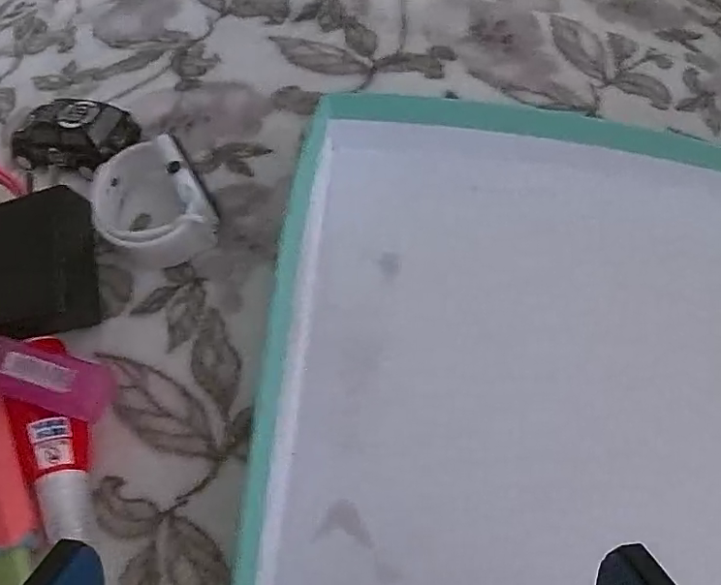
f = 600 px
closer one? the spot at x=112, y=576 / the spot at x=328, y=308
A. the spot at x=112, y=576
B. the spot at x=328, y=308
A.
Find the depth of the spot at x=522, y=544.
A. 0.172 metres
B. 0.097 metres
A.
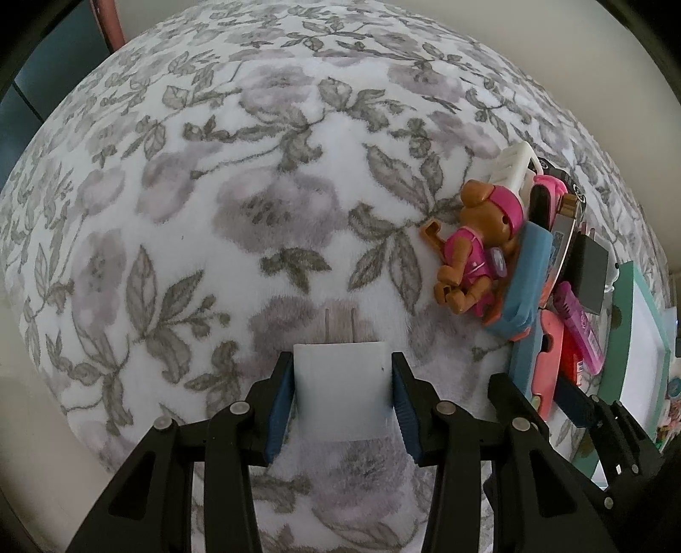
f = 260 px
closer one? the spot at x=401, y=383 / the spot at x=414, y=444
A. the spot at x=414, y=444
B. the spot at x=401, y=383
A.
Find the depth of the spot at x=299, y=392.
A. 0.195 metres
B. 0.099 metres
B.
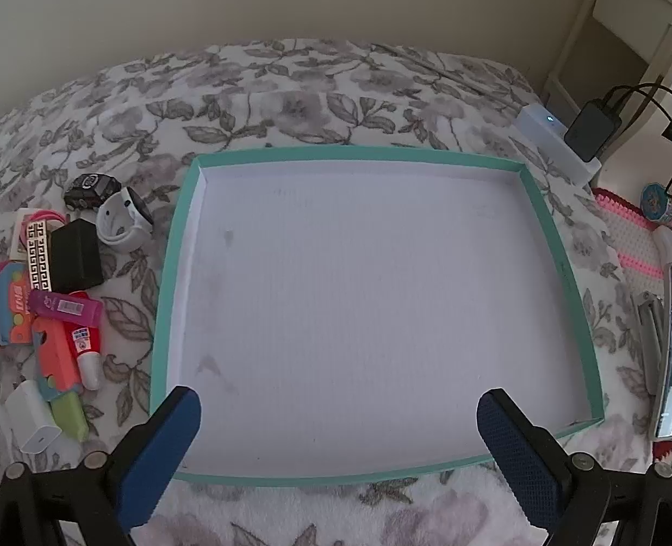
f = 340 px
closer one? the spot at x=106, y=134 / the spot at x=501, y=377
A. the spot at x=501, y=377
B. the spot at x=106, y=134
A.
Find the depth of the spot at x=163, y=89.
A. 1.529 metres
B. 0.347 metres
C. 0.568 metres
D. 0.932 metres
B.
